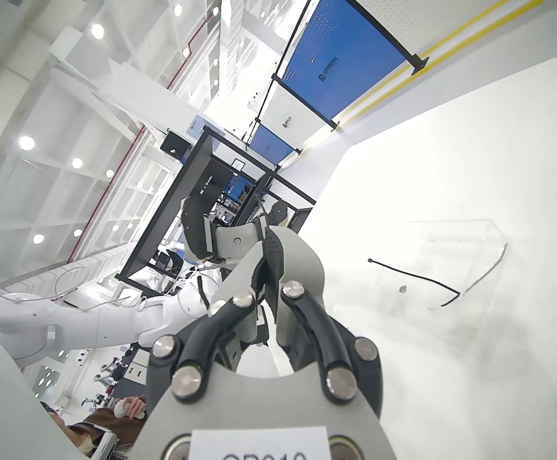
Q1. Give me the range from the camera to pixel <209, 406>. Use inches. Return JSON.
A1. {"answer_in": 2.1}

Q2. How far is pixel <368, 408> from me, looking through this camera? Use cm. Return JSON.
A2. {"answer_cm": 5.2}

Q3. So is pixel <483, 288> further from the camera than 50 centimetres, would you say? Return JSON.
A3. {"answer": false}

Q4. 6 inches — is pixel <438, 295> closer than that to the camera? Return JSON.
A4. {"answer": false}

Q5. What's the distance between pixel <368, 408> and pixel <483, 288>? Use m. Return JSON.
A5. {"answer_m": 0.239}

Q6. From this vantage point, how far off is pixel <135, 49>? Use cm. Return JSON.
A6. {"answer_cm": 322.9}

